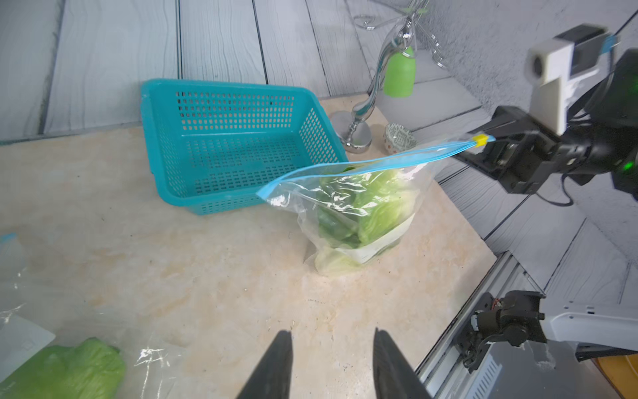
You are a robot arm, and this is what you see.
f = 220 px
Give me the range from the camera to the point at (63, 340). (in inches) 11.3 inches
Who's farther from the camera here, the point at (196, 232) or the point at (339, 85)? the point at (339, 85)
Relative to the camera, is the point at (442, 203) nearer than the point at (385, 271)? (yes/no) no
